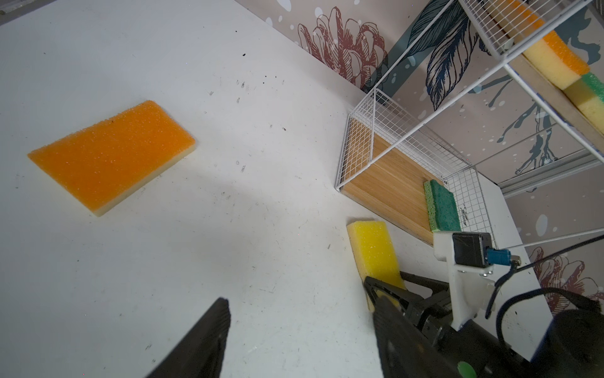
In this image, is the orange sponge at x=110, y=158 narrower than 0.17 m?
Yes.
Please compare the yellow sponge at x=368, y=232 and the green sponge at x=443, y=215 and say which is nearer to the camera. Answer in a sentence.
Out of the yellow sponge at x=368, y=232 and the green sponge at x=443, y=215, closest to the camera is the yellow sponge.
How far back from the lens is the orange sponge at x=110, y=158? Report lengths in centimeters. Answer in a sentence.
From the viewpoint of this photo, the orange sponge at x=110, y=158 is 20.5 cm away.
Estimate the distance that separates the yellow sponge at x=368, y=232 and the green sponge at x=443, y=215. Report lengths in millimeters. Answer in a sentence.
In the real scene, the yellow sponge at x=368, y=232 and the green sponge at x=443, y=215 are separated by 203 mm, point to point.
